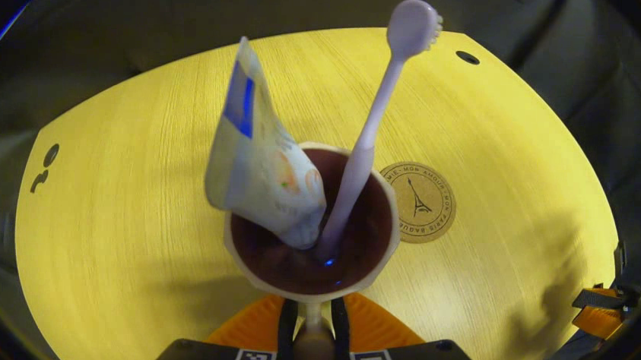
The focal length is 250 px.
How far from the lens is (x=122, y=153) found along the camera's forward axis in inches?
9.52

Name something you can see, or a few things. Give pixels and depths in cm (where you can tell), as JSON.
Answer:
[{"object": "toothbrush", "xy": [375, 108]}, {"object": "cup", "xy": [363, 237]}, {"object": "yellow wooden tabletop", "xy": [136, 206], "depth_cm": 21.2}, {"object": "round cork coaster", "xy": [417, 202], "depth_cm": 22.6}, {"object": "toothpaste", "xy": [261, 157]}]

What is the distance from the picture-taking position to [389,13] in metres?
0.343

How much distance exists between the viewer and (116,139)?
0.253 m

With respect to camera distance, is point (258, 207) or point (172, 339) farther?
point (172, 339)

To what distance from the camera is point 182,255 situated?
0.632 feet

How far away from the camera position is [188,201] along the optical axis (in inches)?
8.60

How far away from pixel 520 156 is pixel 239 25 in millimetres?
488

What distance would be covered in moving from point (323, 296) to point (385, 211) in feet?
0.167

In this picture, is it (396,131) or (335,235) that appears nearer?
(335,235)

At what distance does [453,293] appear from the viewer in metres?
0.184

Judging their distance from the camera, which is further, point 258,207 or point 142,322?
point 142,322

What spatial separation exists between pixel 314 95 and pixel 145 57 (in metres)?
0.312

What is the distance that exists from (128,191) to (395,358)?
0.984 ft

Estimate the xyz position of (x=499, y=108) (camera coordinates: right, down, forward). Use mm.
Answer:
(296, -134, 307)

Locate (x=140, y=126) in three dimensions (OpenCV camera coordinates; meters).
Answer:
(-0.249, -0.086, 0.263)

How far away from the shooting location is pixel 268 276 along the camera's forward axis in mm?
96

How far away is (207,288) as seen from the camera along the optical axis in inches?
7.12
